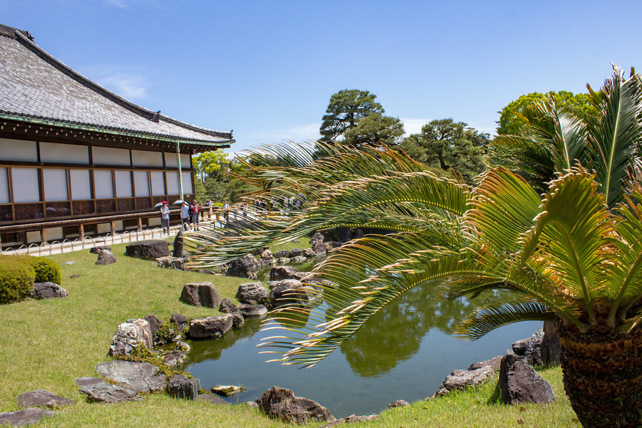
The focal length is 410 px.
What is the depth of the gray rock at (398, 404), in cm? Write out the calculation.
Edges: (388, 405), (409, 403)
Real size ~ 34.9 cm
Size in pixels = sqrt((409 - 388)**2 + (405 - 403)**2) = 21 px
Depth = focal length * real size / size in pixels = 410 * 34.9 / 21 = 681.4 cm
